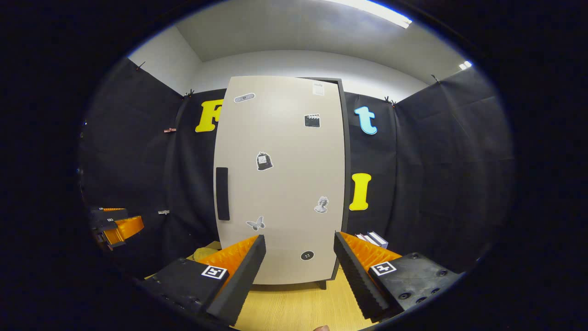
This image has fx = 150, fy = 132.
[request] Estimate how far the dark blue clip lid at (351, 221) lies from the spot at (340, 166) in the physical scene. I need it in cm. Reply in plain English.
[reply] I can't see the dark blue clip lid here.
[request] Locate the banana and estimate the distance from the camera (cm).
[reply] I can't see the banana here.
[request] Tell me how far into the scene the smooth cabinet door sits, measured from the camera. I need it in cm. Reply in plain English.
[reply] Looks like 36 centimetres.
